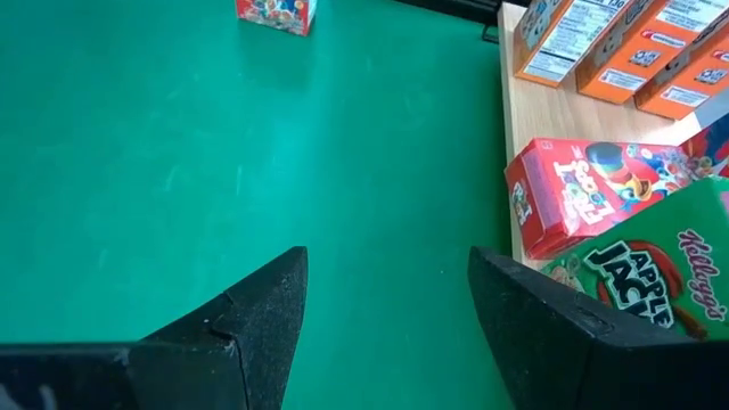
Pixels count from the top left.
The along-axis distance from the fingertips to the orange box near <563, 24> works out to 222 millimetres.
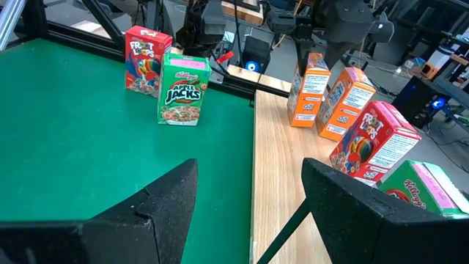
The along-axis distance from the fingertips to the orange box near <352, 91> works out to 304 millimetres.
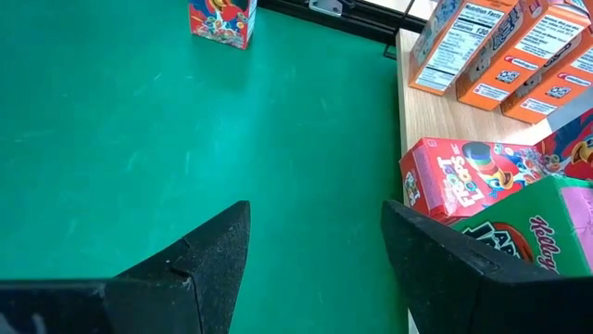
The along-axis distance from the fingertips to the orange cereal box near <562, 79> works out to 221 millimetres.
